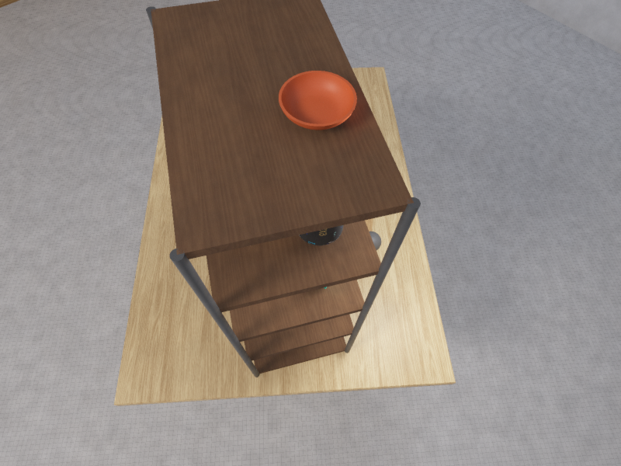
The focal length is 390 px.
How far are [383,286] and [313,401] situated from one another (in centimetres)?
87.6

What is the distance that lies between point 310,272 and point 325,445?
1.347m

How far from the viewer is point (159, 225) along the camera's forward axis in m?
1.100

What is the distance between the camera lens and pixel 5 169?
7.276 feet

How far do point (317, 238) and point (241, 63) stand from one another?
0.231 meters

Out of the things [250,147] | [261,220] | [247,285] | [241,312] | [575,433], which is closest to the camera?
[261,220]

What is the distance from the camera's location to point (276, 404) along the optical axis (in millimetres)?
1648

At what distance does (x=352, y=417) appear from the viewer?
162.8 cm

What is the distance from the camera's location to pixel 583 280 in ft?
6.366

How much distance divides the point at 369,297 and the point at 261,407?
126.7cm

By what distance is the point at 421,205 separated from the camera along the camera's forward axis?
2.142m

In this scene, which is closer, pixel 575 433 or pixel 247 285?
pixel 247 285

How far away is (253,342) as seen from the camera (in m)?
0.774

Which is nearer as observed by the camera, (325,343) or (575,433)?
(325,343)

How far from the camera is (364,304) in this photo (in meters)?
0.628

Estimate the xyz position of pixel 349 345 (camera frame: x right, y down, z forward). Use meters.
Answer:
(0.087, 0.250, 0.864)

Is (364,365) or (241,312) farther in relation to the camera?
(364,365)

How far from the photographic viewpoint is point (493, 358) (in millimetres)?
1752

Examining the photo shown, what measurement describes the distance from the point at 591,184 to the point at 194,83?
8.202ft

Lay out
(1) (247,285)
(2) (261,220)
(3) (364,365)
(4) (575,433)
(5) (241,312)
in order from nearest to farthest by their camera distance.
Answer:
(2) (261,220) → (1) (247,285) → (5) (241,312) → (3) (364,365) → (4) (575,433)

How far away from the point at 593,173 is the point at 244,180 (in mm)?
2571

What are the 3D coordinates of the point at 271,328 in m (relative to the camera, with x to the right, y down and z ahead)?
(-0.064, 0.154, 0.629)

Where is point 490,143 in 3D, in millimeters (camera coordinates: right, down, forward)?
(1097, -547, 2367)
